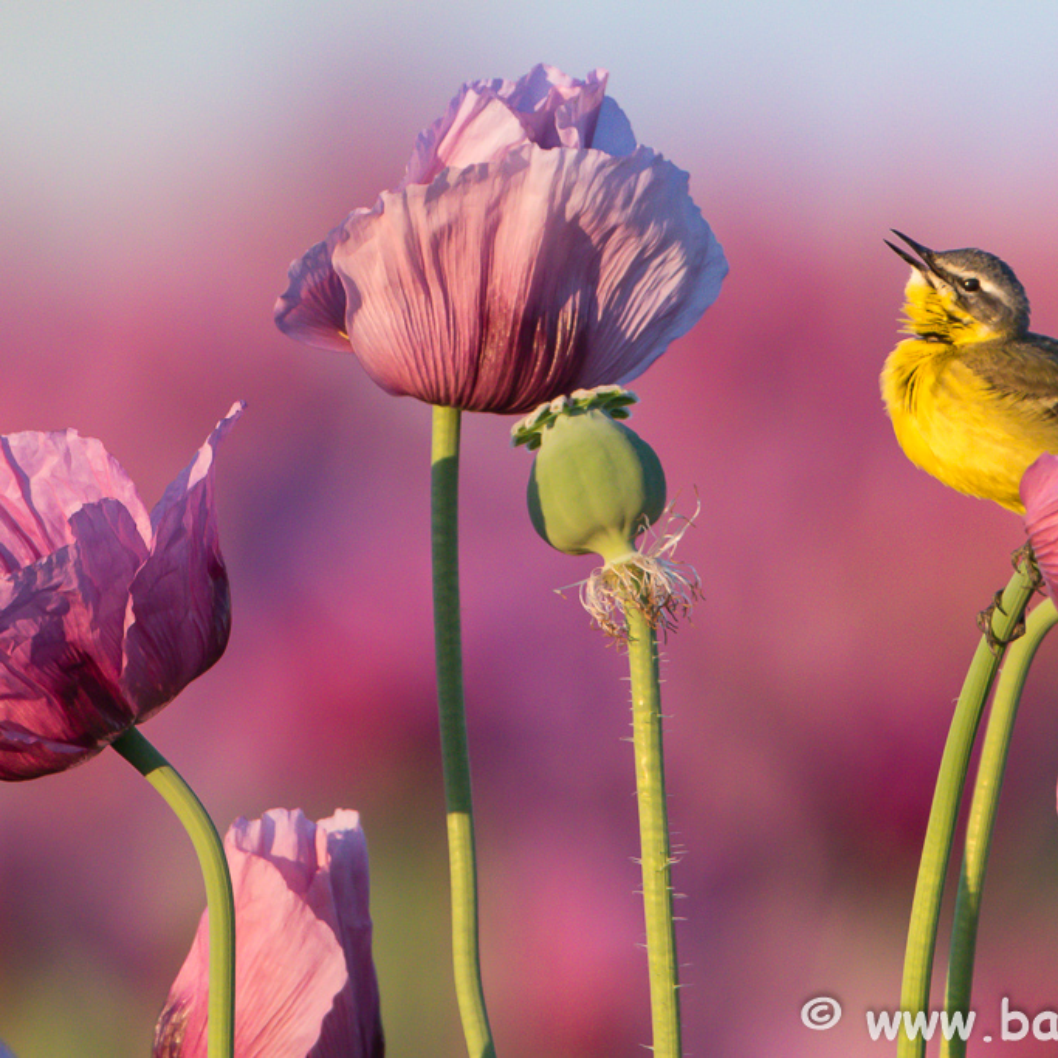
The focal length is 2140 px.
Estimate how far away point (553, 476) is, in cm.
44.9
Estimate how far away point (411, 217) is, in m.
0.452
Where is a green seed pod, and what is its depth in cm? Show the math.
Position in the image: (590, 474)
Endpoints: (572, 395), (611, 559)
Apparent span = √((611 - 572)² + (559 - 395)²) = 169 px
Physical span ≈ 3.6 cm
Distance = focal length · physical span / apparent span = 2140 · 3.6 / 169 = 45.6 cm
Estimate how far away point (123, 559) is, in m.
0.425
